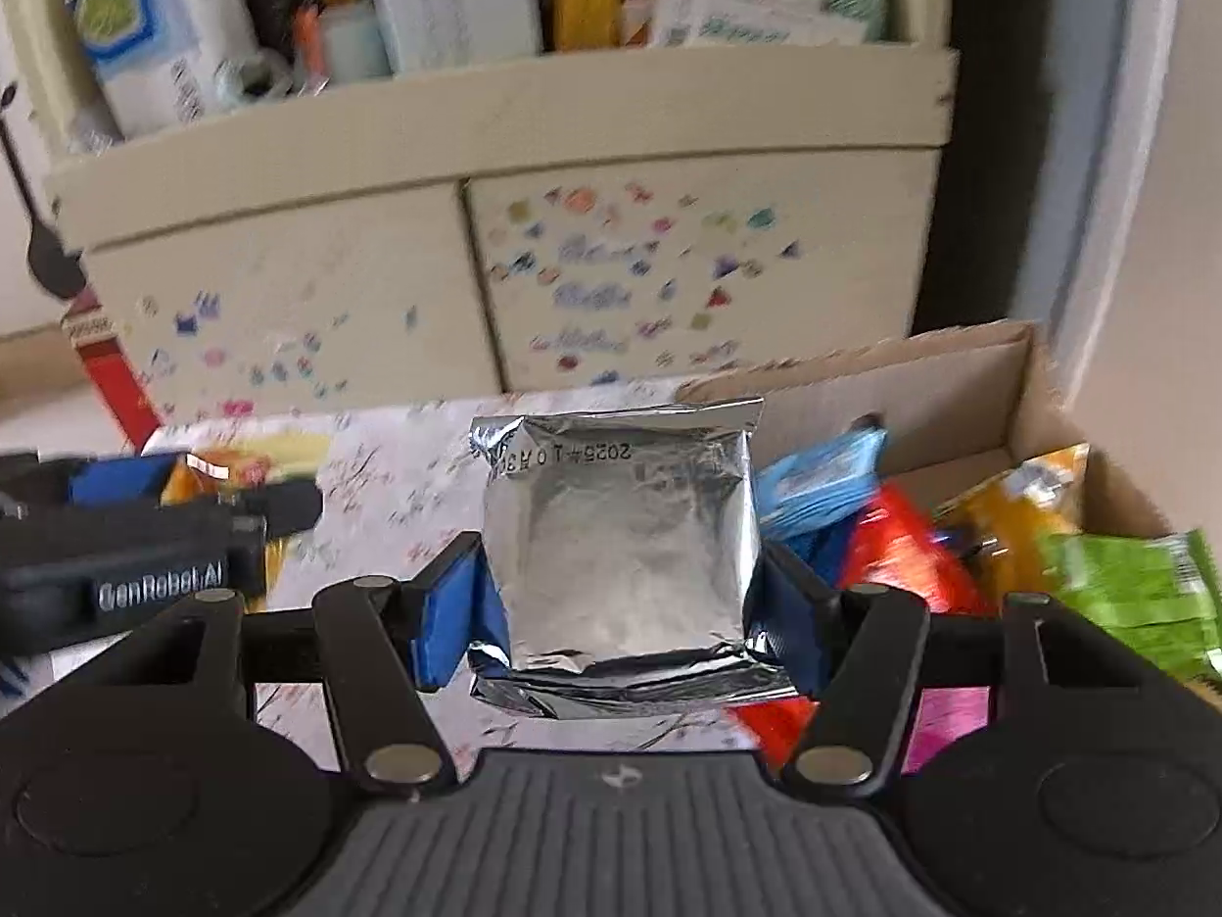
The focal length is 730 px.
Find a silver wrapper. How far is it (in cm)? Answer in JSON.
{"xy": [618, 519], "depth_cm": 13.1}
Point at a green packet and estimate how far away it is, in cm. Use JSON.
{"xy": [1156, 595], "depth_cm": 21.0}
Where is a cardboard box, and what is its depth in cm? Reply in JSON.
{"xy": [965, 405], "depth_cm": 34.1}
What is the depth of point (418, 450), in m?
0.431
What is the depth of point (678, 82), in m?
0.347
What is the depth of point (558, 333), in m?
0.437
